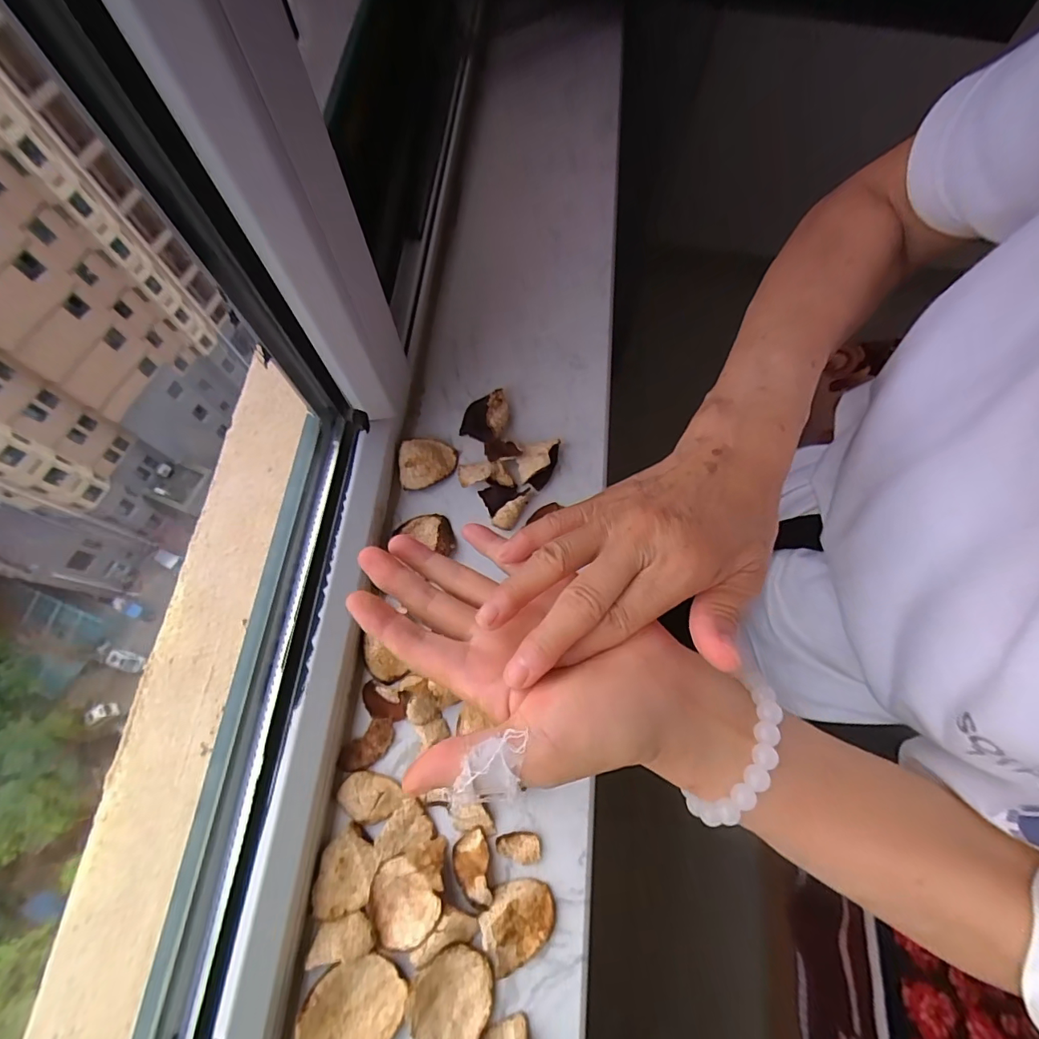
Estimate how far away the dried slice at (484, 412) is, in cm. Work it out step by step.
Edge pixels: (485, 395), (485, 443)
Physical size ~ 3.7 cm
Apparent size = 443 - 395 = 48 px
Focal length ~ 480 px
Distance from the camera = focal length * physical size / apparent size = 480 * 3.7 / 48 = 37.0 cm
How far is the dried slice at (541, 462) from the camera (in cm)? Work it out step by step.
Edge pixels: (538, 442), (538, 491)
Physical size ~ 3.6 cm
Apparent size = 491 - 442 = 49 px
Distance from the camera = focal length * physical size / apparent size = 480 * 3.6 / 49 = 35.3 cm
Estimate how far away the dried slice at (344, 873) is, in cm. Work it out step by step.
Edge pixels: (353, 825), (327, 921)
Physical size ~ 5.6 cm
Apparent size = sqrt((353 - 327)**2 + (921 - 825)**2) = 99 px
Distance from the camera = focal length * physical size / apparent size = 480 * 5.6 / 99 = 27.2 cm
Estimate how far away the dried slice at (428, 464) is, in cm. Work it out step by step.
Edge pixels: (397, 464), (457, 464)
Physical size ~ 4.4 cm
Apparent size = 457 - 397 = 60 px
Distance from the camera = focal length * physical size / apparent size = 480 * 4.4 / 60 = 35.2 cm
